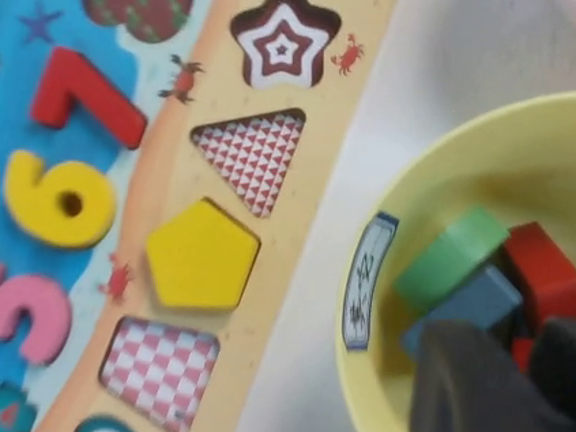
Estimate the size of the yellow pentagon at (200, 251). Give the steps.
Physical size ≈ 3.4 cm
Edge pixels: (178, 309), (217, 208)
Size in the image = sqrt((217 - 178)^2 + (309 - 208)^2) = 108 px
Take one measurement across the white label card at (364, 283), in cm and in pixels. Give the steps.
Physical size ≈ 3.6 cm
Edge pixels: (348, 350), (382, 215)
Size in the image = sqrt((382 - 348)^2 + (350 - 215)^2) = 139 px
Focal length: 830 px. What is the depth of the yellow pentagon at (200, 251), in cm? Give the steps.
Depth = focal length * physical size / size in the image = 830 * 3.4 / 108 = 26.1 cm
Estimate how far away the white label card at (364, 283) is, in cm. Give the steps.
Depth = focal length * physical size / size in the image = 830 * 3.6 / 139 = 21.5 cm
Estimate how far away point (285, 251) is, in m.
0.258
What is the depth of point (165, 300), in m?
0.258
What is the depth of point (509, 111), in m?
0.204
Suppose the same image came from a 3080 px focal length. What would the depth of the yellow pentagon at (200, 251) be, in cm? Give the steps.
Depth = focal length * physical size / size in the image = 3080 * 3.4 / 108 = 97.0 cm
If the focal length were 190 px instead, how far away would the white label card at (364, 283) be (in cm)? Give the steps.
Depth = focal length * physical size / size in the image = 190 * 3.6 / 139 = 4.9 cm
